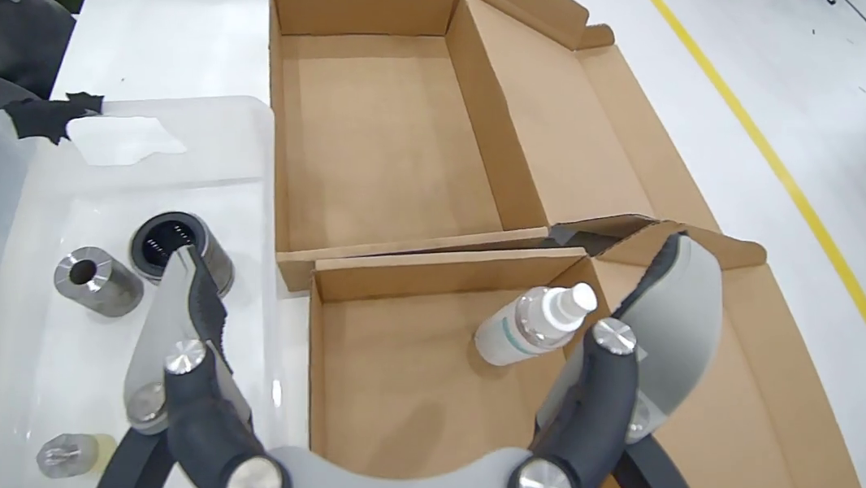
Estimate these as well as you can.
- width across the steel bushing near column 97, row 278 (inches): 1.5
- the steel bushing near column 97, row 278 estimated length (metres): 0.059
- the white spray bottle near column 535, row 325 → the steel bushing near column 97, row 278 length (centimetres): 29.0
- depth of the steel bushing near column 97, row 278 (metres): 0.256
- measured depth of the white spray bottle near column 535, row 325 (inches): 9.1
